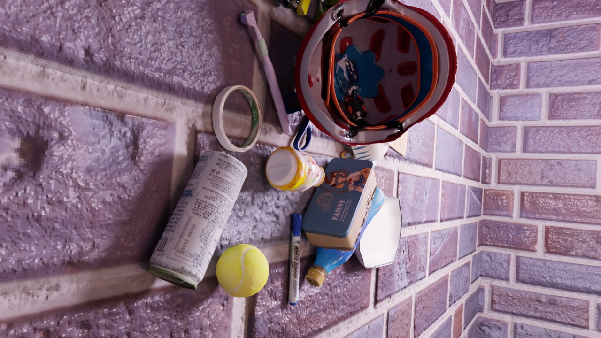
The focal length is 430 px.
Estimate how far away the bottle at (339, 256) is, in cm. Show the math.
Opposite edges: (384, 198), (305, 279)
True span ≈ 20.5 cm
Span in pixels = √((384 - 305)² + (279 - 198)²) = 113 px
Distance from the camera = focal length × true span / span in pixels = 430 × 20.5 / 113 = 78.0 cm
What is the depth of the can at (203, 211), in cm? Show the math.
Opposite edges: (231, 155), (168, 282)
True span ≈ 15.6 cm
Span in pixels = √((231 - 168)² + (282 - 155)²) = 142 px
Distance from the camera = focal length × true span / span in pixels = 430 × 15.6 / 142 = 47.2 cm
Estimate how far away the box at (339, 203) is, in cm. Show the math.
Opposite edges: (357, 159), (322, 248)
True span ≈ 16.4 cm
Span in pixels = √((357 - 322)² + (248 - 159)²) = 96 px
Distance from the camera = focal length × true span / span in pixels = 430 × 16.4 / 96 = 73.5 cm
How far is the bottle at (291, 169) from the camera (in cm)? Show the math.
Opposite edges: (265, 170), (324, 170)
True span ≈ 8.8 cm
Span in pixels = 324 - 265 = 59 px
Distance from the camera = focal length × true span / span in pixels = 430 × 8.8 / 59 = 64.1 cm
